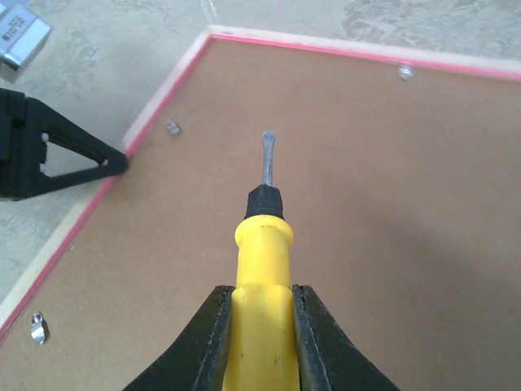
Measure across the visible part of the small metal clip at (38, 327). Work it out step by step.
True span ≈ 2.2 cm
Opposite edges: (38, 312), (38, 344)
Span in the image = 344 - 312 = 32 px
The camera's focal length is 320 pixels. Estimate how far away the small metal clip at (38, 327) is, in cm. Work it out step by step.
Distance from the camera = focal length * true span / span in the image = 320 * 2.2 / 32 = 22.0 cm
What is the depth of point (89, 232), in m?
0.252
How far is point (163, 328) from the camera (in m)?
0.205
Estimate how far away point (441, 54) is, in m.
0.281
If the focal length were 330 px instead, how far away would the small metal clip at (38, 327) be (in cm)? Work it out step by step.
Distance from the camera = focal length * true span / span in the image = 330 * 2.2 / 32 = 22.7 cm
